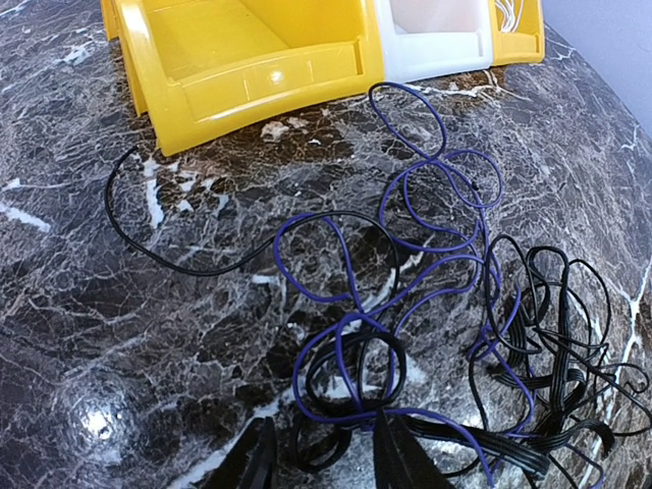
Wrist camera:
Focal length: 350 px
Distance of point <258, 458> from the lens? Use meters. Around 0.077 m.
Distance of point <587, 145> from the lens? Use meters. Around 0.268 m.
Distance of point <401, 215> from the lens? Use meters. Around 0.171 m.
